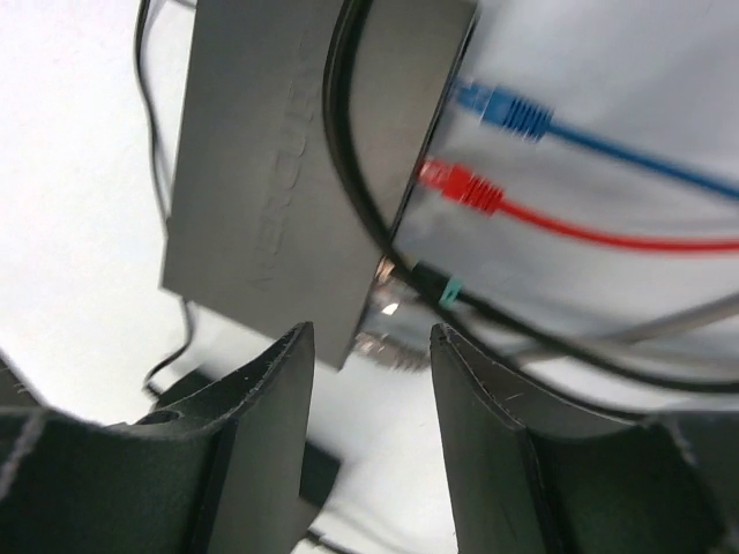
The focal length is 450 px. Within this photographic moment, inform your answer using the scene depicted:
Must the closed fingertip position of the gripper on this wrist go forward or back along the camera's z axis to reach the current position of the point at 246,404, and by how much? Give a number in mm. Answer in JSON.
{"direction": "back", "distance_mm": 68}

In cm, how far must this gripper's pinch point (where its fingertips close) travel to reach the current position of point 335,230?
5.3

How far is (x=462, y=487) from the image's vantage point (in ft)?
0.315

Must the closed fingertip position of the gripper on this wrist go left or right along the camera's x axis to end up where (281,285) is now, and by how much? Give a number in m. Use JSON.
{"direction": "left", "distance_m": 0.040}

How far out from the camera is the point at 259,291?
20.5 centimetres

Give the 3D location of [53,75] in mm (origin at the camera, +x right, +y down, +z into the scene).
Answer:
(-163, -104, 226)

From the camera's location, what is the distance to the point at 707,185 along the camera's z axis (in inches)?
5.93

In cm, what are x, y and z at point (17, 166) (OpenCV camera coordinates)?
(-20.2, -6.4, 25.3)

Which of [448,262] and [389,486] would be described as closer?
[448,262]

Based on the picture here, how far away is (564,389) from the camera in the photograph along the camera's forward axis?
20.8 cm

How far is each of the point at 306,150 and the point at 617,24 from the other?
0.122 meters

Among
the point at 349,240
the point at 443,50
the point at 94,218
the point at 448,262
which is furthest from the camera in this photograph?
the point at 94,218

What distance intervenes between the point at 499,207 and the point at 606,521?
0.486 feet

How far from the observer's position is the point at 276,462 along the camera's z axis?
0.309 ft

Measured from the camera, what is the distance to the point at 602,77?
0.547ft

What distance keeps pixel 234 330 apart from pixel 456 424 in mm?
177

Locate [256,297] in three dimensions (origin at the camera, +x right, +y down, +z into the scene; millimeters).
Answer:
(-54, 8, 206)

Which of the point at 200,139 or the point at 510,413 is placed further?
the point at 200,139

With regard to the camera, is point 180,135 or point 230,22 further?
point 180,135

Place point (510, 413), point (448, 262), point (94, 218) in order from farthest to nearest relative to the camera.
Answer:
point (94, 218), point (448, 262), point (510, 413)

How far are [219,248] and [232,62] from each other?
0.254 feet

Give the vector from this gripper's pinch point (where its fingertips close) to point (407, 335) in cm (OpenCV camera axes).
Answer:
(1.7, 1.0, 7.2)

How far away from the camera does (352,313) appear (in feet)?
0.640

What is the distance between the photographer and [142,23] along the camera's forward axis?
20.4 cm

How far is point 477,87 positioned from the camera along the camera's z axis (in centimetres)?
16.1

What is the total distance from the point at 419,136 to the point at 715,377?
6.27 inches

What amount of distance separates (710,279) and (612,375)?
2.18 inches
